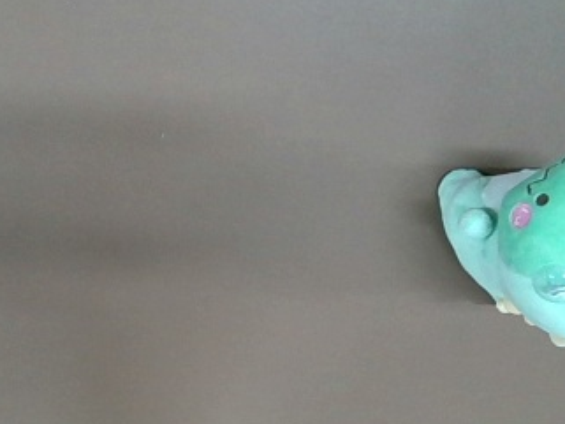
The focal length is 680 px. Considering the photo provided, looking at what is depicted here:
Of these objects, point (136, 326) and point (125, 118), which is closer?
point (125, 118)

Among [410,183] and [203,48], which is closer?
[203,48]

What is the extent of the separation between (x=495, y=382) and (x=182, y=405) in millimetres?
299

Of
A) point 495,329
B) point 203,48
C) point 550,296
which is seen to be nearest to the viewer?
point 550,296

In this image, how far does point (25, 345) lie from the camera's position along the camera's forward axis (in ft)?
2.067

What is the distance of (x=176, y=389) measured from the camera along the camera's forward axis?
2.136 ft

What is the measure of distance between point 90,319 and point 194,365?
109 mm

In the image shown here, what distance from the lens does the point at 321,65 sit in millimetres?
577

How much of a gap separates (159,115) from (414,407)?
0.368 m

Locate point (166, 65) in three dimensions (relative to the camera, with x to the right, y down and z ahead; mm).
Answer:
(-98, -122, 568)

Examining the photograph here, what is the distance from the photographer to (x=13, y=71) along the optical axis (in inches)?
22.06

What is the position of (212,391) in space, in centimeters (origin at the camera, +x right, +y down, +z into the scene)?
(-6.9, 17.5, 65.4)

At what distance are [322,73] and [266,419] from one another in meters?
0.334

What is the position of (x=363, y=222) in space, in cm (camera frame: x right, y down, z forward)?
(7.0, 1.0, 61.6)

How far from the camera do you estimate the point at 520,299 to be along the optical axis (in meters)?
0.485

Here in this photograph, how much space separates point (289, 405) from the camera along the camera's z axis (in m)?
0.662

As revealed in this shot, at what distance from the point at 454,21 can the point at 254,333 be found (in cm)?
32.0

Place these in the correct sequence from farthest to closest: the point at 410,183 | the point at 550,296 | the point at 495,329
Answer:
the point at 495,329 → the point at 410,183 → the point at 550,296

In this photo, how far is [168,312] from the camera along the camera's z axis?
628 mm

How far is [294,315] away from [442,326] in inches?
5.37

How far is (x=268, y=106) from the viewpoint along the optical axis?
58.3 cm

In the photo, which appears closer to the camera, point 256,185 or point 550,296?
point 550,296

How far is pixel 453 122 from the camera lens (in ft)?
1.954
